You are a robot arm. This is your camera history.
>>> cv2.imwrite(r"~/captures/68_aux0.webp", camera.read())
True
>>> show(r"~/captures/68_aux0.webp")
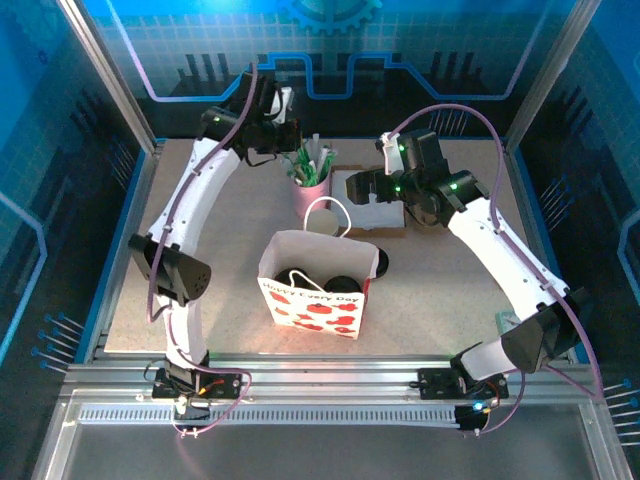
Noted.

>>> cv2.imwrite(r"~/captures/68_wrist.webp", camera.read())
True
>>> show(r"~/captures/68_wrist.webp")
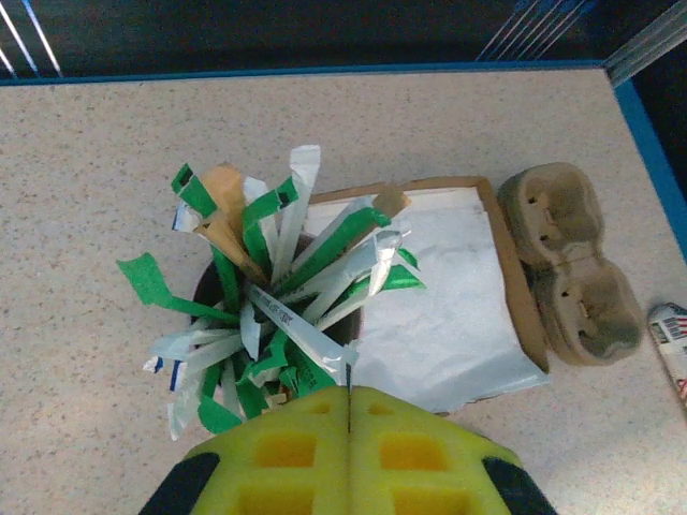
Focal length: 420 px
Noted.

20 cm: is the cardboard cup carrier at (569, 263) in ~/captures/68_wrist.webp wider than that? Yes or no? No
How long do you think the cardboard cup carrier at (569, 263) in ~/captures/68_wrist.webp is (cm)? 21.1
